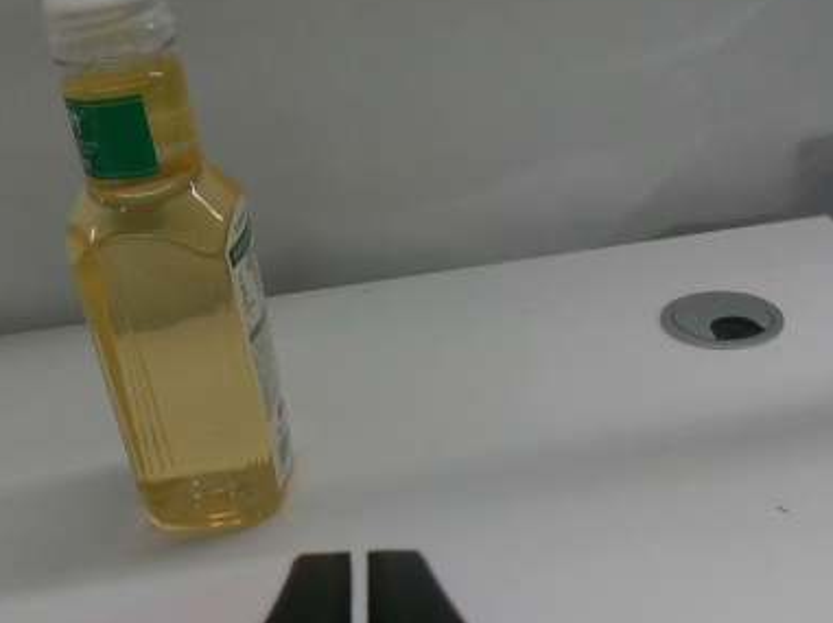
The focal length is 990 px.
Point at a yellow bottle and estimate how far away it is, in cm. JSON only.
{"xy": [176, 296], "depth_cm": 32.9}
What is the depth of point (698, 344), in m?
0.47
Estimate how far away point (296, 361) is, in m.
0.50
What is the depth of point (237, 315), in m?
0.34
